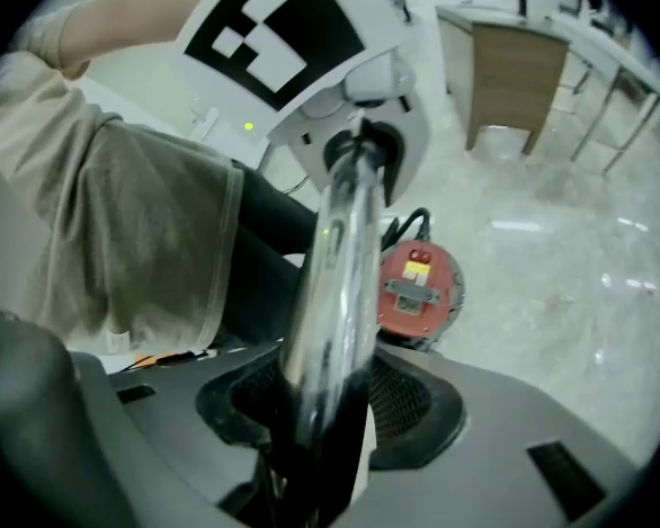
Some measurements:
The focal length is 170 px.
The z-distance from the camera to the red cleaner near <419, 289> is 37.3cm.
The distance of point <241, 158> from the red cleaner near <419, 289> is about 185.8cm.
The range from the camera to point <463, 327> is 64.8cm.
